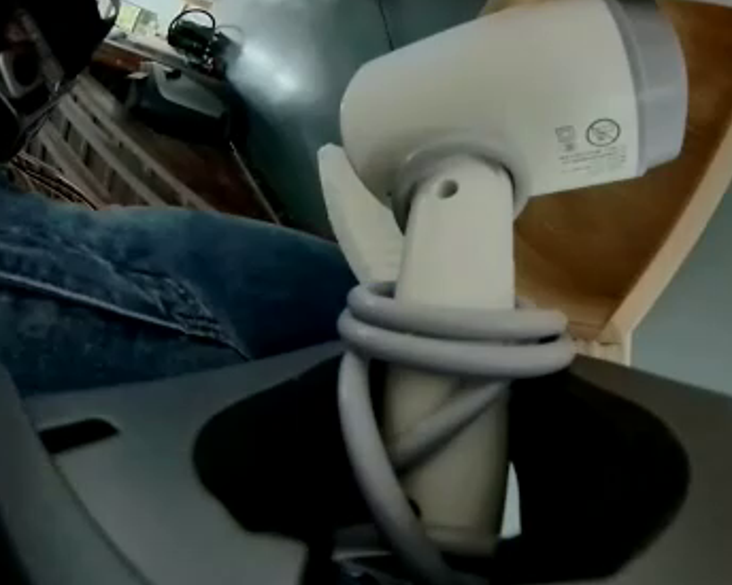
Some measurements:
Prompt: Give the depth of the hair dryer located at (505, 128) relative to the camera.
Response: 3.2 inches

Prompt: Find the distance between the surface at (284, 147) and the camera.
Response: 65.3 inches

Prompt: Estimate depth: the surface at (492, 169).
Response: 3.5 inches

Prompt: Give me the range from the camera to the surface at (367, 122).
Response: 3.9 inches

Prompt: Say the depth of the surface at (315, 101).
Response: 56.7 inches

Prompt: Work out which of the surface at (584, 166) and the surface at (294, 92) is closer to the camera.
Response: the surface at (584, 166)

